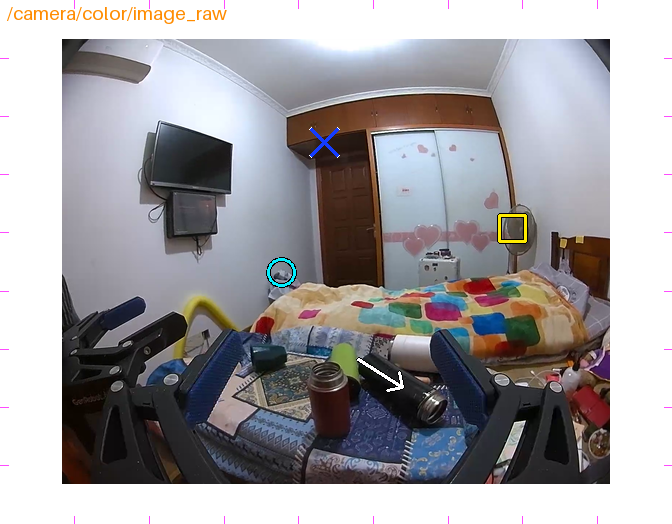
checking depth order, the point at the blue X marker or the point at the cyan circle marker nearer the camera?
the point at the cyan circle marker
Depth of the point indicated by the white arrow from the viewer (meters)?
approx. 0.3 metres
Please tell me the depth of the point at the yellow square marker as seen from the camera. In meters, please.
approx. 1.4 metres
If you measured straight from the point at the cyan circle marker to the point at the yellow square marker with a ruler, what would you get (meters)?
approx. 2.1 metres
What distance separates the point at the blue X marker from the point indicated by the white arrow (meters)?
approx. 2.8 metres
